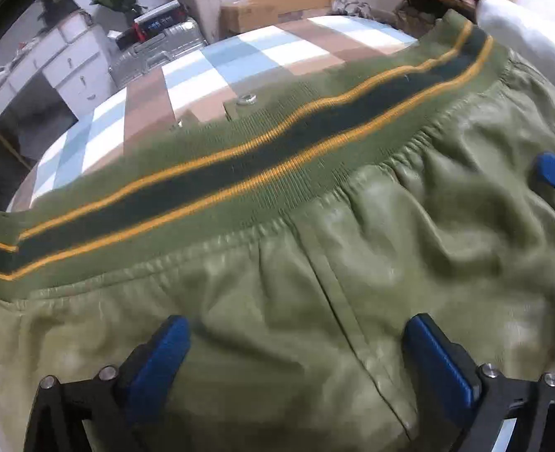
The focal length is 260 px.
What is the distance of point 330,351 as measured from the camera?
3.81 inches

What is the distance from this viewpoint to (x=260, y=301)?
11.4cm

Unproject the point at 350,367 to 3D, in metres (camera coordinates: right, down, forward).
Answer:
(0.029, 0.057, 0.091)

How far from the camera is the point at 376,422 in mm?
76

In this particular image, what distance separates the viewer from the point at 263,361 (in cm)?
10.0

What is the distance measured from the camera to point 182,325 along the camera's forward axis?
0.101 m

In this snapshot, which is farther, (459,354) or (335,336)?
(335,336)

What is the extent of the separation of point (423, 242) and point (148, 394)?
0.130 meters

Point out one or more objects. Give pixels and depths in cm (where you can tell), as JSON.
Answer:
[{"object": "cardboard box", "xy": [248, 16]}, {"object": "checked bed cover", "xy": [231, 66]}, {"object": "silver suitcase", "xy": [152, 51], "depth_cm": 90.0}, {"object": "white pillow", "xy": [538, 45]}, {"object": "olive green jacket", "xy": [339, 262]}]

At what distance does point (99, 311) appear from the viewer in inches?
4.70

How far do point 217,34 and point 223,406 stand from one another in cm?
152.1

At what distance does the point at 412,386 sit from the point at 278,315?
0.066 meters

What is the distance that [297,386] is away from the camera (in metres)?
0.091

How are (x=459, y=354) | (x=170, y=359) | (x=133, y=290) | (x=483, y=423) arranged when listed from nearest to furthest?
(x=483, y=423) → (x=459, y=354) → (x=170, y=359) → (x=133, y=290)

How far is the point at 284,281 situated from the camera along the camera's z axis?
0.372 ft

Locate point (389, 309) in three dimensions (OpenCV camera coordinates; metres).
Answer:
(0.048, 0.035, 0.100)

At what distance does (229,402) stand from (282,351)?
0.033 metres
